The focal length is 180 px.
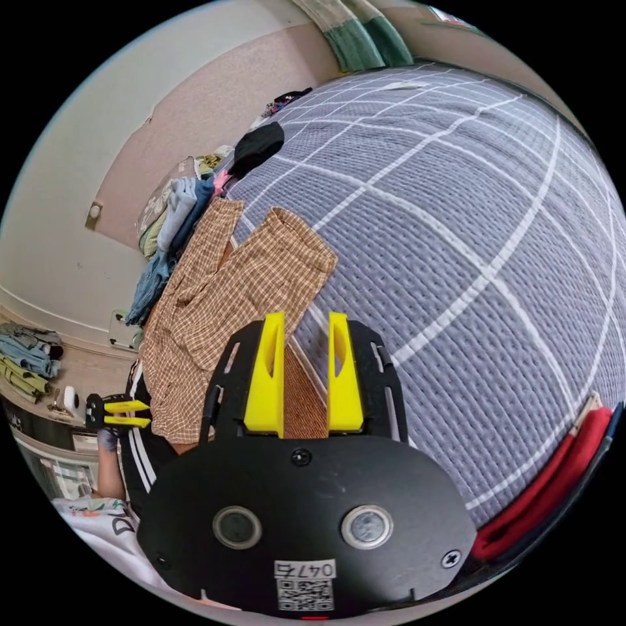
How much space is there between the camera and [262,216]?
0.295 meters

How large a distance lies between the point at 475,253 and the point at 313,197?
233mm

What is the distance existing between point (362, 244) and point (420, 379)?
152mm

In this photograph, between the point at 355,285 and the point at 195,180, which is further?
the point at 195,180

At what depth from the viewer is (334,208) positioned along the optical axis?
22.5 cm

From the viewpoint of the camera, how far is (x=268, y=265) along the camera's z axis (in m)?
0.245

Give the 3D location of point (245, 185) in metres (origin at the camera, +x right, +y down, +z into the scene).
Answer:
(-0.175, -0.325, 0.366)

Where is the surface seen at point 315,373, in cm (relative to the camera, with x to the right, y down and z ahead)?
(-0.1, 6.0, 19.0)

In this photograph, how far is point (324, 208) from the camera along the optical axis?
232 millimetres

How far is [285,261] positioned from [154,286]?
549 mm

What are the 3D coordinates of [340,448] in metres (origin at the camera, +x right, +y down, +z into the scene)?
(0.007, 0.040, 0.047)

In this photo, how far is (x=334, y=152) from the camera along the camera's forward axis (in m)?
0.259

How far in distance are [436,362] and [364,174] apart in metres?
0.262

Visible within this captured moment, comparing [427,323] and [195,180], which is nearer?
[427,323]

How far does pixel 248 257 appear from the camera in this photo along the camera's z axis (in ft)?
0.875

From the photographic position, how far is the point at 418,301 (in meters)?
0.159

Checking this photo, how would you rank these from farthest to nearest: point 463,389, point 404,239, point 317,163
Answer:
1. point 317,163
2. point 404,239
3. point 463,389

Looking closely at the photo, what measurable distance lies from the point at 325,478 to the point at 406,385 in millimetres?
139

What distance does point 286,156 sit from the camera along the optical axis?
0.329 metres

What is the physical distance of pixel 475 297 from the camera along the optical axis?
134 millimetres

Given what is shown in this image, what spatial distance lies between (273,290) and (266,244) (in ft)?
0.262

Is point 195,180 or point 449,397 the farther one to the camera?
point 195,180

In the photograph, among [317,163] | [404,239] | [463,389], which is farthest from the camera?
[317,163]
